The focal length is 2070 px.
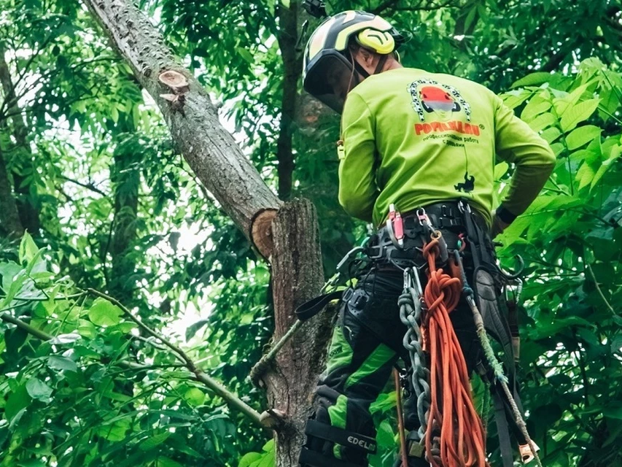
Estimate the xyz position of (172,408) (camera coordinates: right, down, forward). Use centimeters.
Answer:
(-66, 83, 982)

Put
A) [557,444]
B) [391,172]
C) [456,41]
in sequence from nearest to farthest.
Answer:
[391,172] < [557,444] < [456,41]

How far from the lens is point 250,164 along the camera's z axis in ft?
31.0

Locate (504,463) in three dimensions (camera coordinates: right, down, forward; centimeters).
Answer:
(56, 66, 597)

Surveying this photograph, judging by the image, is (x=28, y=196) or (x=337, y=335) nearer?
(x=337, y=335)

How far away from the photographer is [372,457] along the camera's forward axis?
8512 mm

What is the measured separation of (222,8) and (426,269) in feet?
31.9

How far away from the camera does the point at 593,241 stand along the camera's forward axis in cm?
859

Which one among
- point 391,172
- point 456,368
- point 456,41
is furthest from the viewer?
point 456,41

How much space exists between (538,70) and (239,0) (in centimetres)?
256

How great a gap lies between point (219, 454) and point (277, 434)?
453 cm

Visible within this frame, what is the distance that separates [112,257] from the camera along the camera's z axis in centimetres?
2202

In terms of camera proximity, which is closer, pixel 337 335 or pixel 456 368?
pixel 456 368

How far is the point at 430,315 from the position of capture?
6436 mm

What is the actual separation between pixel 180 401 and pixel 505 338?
362 centimetres

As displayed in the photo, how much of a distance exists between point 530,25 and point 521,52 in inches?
12.1

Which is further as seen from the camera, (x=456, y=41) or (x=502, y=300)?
(x=456, y=41)

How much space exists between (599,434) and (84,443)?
7.63 feet

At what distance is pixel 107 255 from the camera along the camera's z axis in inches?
898

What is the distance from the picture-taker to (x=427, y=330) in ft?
21.2

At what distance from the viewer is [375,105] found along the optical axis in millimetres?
7239

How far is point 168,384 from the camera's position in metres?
9.56

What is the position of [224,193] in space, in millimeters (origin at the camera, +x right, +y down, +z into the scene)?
(-388, -181, 9247)
